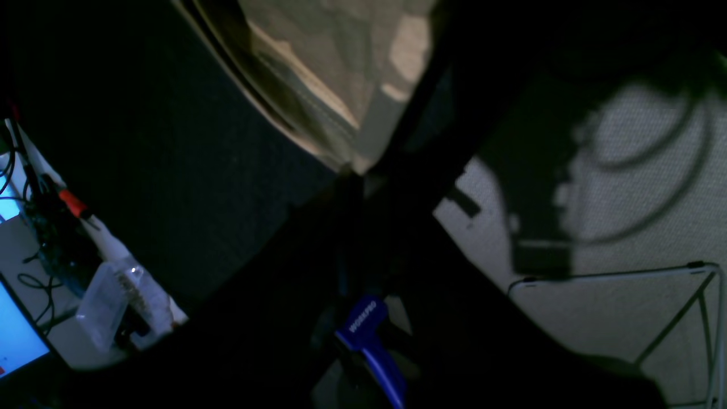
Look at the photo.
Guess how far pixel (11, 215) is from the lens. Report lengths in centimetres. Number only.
46.6
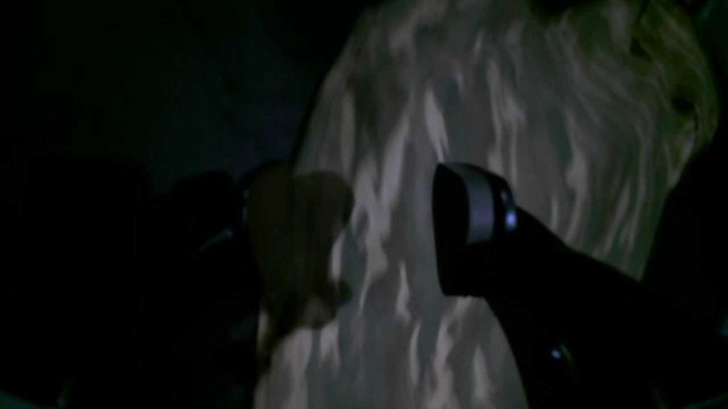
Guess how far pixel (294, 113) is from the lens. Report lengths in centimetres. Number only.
17.6
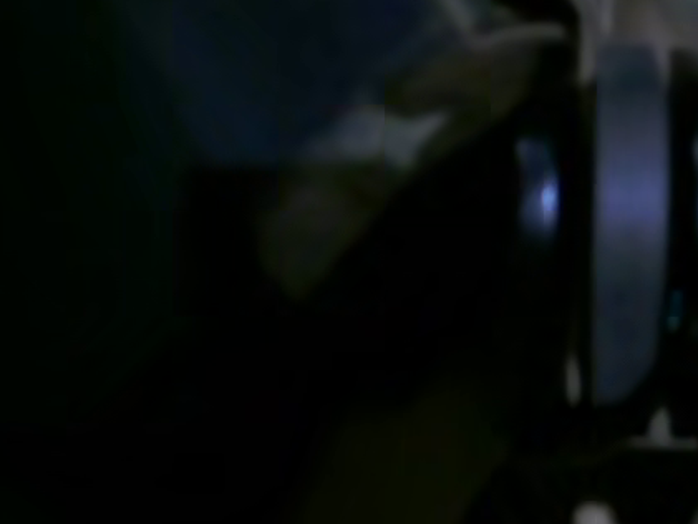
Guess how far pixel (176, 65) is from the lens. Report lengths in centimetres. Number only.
23.9
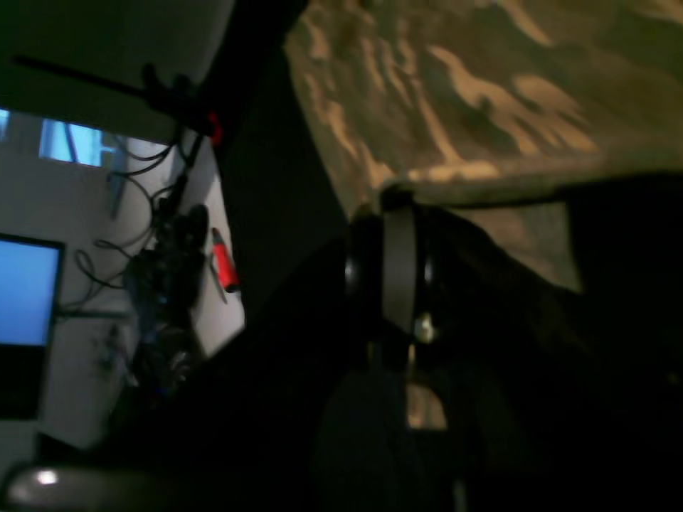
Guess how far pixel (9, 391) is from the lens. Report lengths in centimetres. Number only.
98.5
